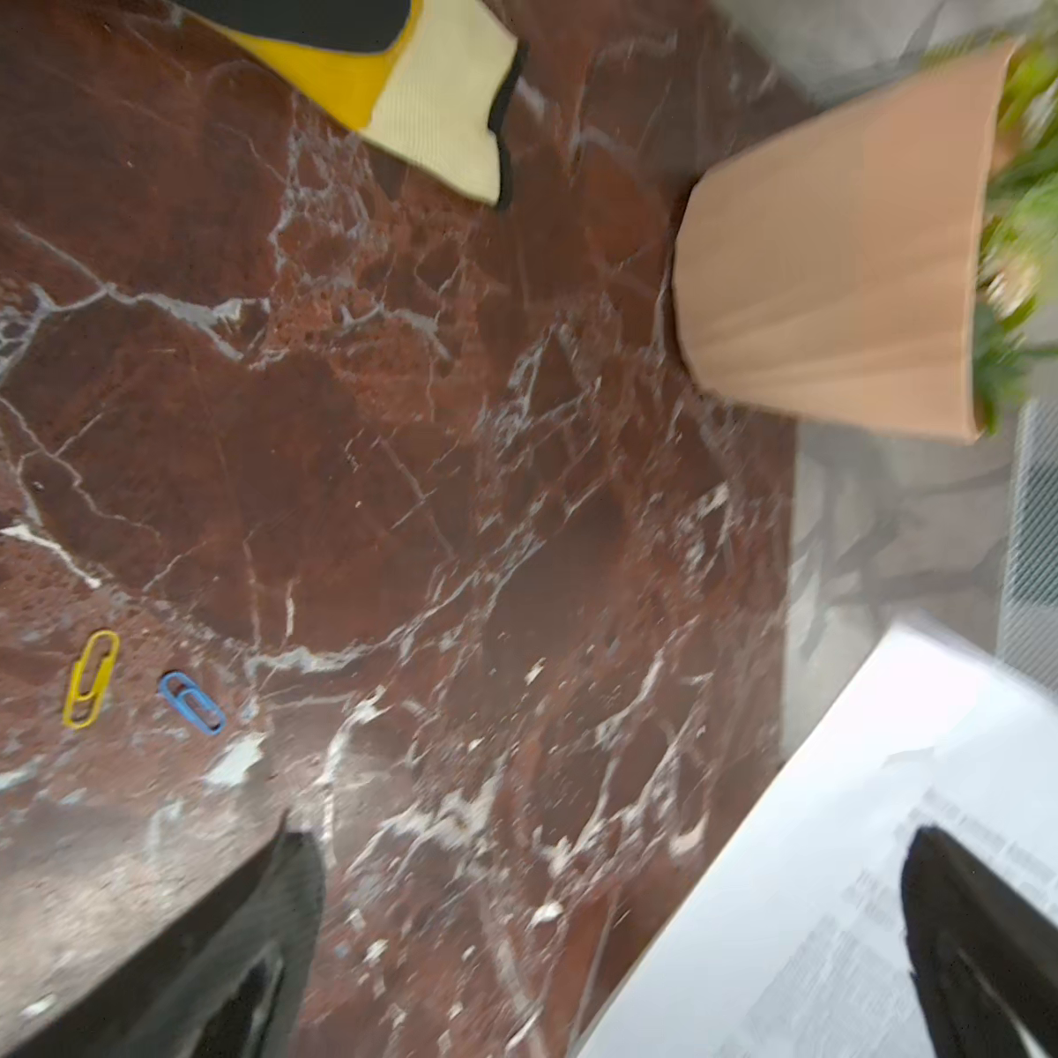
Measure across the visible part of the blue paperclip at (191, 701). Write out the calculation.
Physical size ≈ 2.7 cm
Opposite edges: (163, 675), (221, 730)
Size in pixels = √((221 − 163)² + (730 − 675)²) = 80 px
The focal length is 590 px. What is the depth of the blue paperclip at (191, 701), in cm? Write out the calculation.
Depth = focal length × physical size / size in pixels = 590 × 2.7 / 80 = 19.9 cm
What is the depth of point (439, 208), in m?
0.262
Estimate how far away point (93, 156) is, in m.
0.171
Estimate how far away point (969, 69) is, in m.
0.300
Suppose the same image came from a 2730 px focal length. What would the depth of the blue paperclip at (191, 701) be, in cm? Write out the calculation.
Depth = focal length × physical size / size in pixels = 2730 × 2.7 / 80 = 92.1 cm
